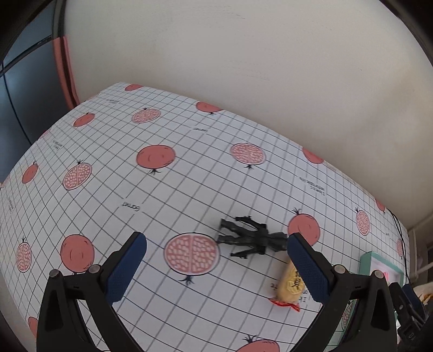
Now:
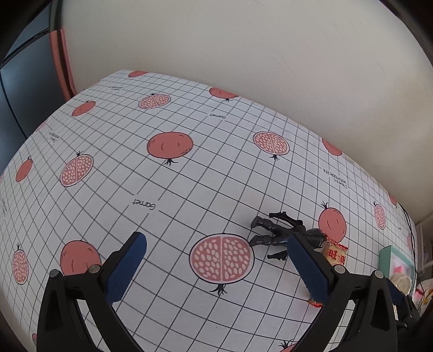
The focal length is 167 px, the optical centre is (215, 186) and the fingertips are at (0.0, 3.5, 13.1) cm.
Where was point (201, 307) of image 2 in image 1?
[171, 294]
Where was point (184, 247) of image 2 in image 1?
[161, 242]
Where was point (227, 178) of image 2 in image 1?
[201, 186]
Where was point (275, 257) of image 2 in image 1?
[237, 256]
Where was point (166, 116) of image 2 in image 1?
[155, 130]
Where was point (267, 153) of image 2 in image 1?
[242, 163]
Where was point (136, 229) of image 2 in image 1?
[124, 226]
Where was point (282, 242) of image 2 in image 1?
[245, 243]
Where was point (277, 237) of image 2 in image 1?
[240, 238]
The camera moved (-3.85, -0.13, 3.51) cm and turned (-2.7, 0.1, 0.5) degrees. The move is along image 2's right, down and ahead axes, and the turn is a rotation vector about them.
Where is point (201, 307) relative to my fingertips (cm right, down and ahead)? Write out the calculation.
In image 1: (171, 294)
Lens distortion: too large to triangulate
Estimated depth: about 14.1 cm
Right of the camera: about -1.5 cm
Down from the camera: about 12.8 cm
From the fingertips = (right, down, depth) - fingertips = (-1.5, 12.8, 14.1) - (0.0, 3.5, 13.1) = (-1.5, 9.3, 1.0) cm
Between the fingers? no
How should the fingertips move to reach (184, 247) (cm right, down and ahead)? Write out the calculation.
In image 1: (161, 242)
Lens distortion: too large to triangulate
Estimated depth: about 17.4 cm
Right of the camera: about -3.4 cm
Down from the camera: about 6.8 cm
From the fingertips = (right, down, depth) - fingertips = (-3.4, 6.8, 17.4) - (0.0, 3.5, 13.1) = (-3.4, 3.3, 4.3) cm
Between the fingers? no
